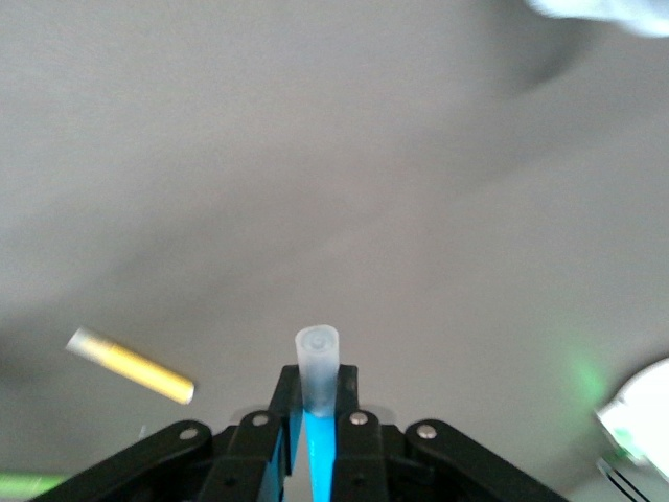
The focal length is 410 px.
<question>The surface at [285, 404] or the surface at [422, 179], which one's closer?</question>
<answer>The surface at [285, 404]</answer>
<question>How far is the marker at [320, 450] from where the picture was taken (mm)?</question>
<answer>157 mm</answer>
<question>the surface at [75, 377] or the surface at [198, 211] nearer to camera</question>
<answer>The surface at [198, 211]</answer>
